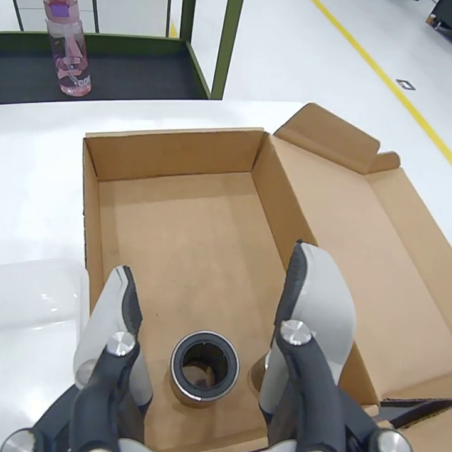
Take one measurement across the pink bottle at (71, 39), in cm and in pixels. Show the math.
Real size ≈ 7.6 cm
Edge pixels: (51, 44), (85, 37)
Size in the image = √((85 - 51)² + (44 - 37)²) = 35 px
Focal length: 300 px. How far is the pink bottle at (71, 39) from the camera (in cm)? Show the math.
Distance = focal length · real size / size in the image = 300 · 7.6 / 35 = 65.1 cm
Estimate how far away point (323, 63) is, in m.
1.876
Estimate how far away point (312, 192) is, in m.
0.341
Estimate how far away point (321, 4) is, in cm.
241.9
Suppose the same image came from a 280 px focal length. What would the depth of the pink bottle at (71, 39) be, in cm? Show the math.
Distance = focal length · real size / size in the image = 280 · 7.6 / 35 = 60.8 cm
